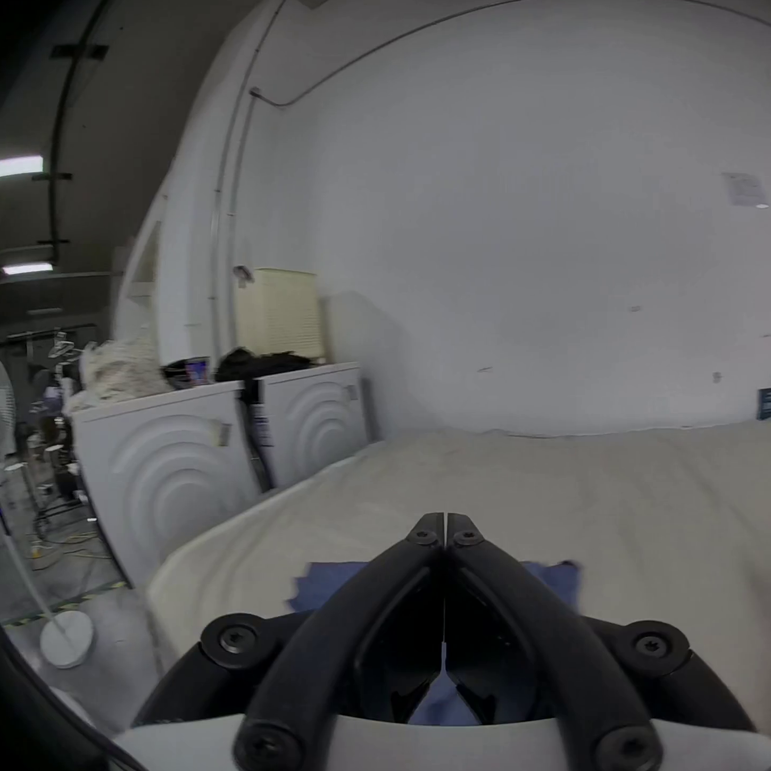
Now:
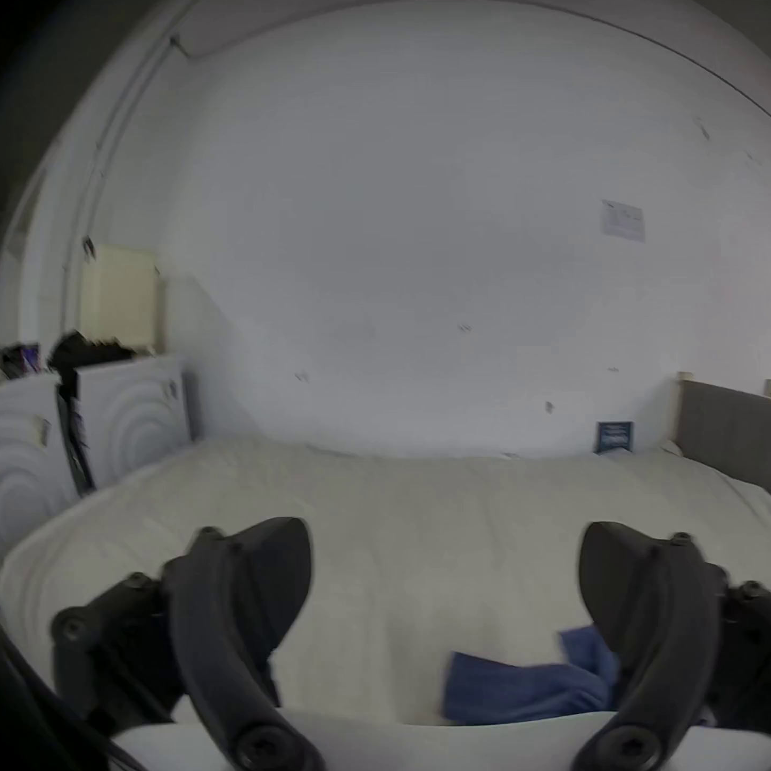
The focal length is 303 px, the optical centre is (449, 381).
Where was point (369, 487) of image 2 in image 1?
[576, 460]
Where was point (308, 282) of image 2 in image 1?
[480, 282]
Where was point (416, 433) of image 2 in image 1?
[600, 413]
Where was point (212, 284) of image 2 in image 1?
[377, 295]
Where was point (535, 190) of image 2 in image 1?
[666, 171]
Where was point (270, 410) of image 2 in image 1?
[452, 404]
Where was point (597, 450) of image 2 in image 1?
[760, 417]
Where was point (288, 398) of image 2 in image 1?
[471, 391]
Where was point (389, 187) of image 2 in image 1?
[538, 186]
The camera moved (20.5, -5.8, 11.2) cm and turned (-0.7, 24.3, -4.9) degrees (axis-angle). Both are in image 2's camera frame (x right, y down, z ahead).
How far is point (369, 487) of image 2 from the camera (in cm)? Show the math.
In image 1: (576, 460)
Lens distortion: too large to triangulate
Depth ≈ 79.6 cm
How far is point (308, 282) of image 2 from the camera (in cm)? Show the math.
In image 1: (480, 282)
Lens distortion: too large to triangulate
Depth ≈ 108.7 cm
